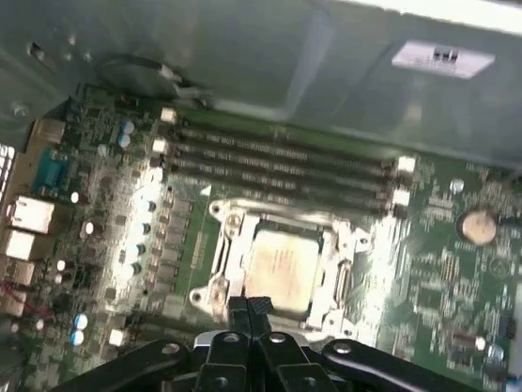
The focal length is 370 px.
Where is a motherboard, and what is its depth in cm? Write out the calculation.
Position in the image: (383, 246)
Opposite edges: (47, 237), (518, 272)
Span in the image = sqrt((518 - 47)^2 + (272 - 237)^2) = 472 px
Actual span: about 29.6 cm
Distance = focal length * actual span / span in the image = 370 * 29.6 / 472 = 23.2 cm
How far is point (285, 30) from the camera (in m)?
0.136
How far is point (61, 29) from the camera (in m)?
0.172
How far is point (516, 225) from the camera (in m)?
0.232
